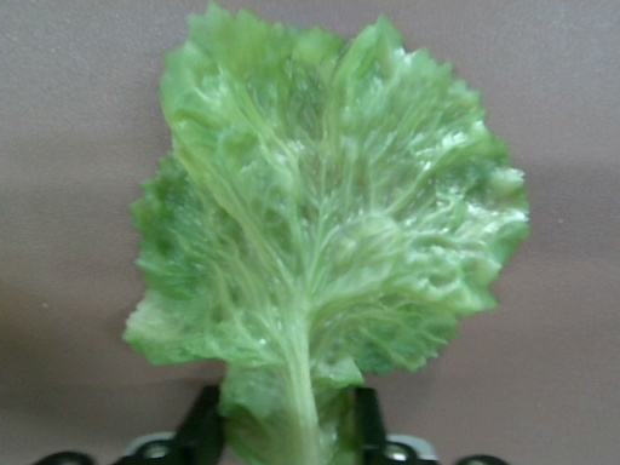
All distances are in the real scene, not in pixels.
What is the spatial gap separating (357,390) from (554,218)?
0.276 ft

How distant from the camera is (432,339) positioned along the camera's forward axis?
131 mm

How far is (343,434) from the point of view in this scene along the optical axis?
0.135m

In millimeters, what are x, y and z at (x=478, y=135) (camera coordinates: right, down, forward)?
(44, -26, 122)

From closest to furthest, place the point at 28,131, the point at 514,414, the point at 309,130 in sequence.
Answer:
the point at 309,130 → the point at 28,131 → the point at 514,414

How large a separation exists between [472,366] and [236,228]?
0.097 meters

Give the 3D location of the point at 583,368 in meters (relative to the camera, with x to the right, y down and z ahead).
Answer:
(0.097, 0.048, 0.161)

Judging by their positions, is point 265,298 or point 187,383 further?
point 187,383

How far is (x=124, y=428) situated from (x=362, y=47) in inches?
5.83

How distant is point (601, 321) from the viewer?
0.514 ft

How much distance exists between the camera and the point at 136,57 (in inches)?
5.44

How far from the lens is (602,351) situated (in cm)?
15.9

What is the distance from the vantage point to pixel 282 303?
123 mm

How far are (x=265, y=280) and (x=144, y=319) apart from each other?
1.53 inches

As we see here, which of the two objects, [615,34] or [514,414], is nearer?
[615,34]

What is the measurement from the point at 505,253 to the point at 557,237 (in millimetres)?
36

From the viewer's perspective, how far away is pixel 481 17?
0.445ft

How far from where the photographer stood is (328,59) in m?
0.122

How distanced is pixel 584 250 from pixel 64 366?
0.179 m

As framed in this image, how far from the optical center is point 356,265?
123mm

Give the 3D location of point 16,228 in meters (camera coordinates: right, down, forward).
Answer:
(-0.093, -0.001, 0.149)

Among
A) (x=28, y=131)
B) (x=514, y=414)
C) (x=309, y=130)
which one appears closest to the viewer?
(x=309, y=130)
